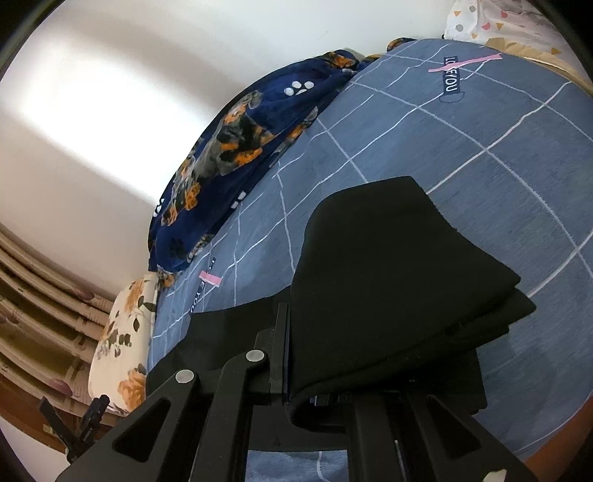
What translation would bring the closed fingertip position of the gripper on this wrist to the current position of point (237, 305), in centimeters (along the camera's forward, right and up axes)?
(19.2, -8.6, -4.2)

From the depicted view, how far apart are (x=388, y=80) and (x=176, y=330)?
704 mm

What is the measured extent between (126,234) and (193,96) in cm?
59.0

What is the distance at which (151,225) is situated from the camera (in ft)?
2.301

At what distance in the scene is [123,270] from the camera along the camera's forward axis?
852 millimetres

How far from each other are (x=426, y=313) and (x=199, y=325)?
364mm

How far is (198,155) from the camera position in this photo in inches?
20.38

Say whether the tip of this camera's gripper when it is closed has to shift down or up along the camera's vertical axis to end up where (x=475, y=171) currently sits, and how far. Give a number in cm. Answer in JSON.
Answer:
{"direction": "up", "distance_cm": 10.6}

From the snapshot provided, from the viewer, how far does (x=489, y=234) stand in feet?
0.394

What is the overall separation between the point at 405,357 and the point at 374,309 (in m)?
0.023

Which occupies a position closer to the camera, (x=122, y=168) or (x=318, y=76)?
(x=318, y=76)

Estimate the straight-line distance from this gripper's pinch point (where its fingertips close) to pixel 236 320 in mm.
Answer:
184

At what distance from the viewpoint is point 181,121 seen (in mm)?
501

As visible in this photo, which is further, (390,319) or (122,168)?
(122,168)

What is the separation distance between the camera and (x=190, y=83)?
0.428m

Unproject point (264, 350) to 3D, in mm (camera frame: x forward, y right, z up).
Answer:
(86, -12, -40)

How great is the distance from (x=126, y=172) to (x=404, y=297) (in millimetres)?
807

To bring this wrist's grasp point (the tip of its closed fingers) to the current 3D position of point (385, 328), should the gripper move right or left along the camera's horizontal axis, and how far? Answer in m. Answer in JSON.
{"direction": "right", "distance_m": 0.030}

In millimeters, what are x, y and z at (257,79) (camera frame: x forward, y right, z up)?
(459, -97, 443)

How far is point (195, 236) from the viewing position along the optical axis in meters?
0.533

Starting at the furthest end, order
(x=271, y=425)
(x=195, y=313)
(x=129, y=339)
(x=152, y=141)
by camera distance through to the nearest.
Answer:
(x=129, y=339), (x=152, y=141), (x=195, y=313), (x=271, y=425)

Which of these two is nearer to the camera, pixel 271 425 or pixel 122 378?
pixel 271 425

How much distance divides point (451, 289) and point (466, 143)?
0.184 m

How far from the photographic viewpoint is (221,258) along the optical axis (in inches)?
17.18

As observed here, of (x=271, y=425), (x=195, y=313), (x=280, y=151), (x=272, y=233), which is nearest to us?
(x=271, y=425)

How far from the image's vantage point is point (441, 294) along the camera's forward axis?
0.068 meters

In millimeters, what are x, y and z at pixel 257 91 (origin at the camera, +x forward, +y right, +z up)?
(428, -86, 369)
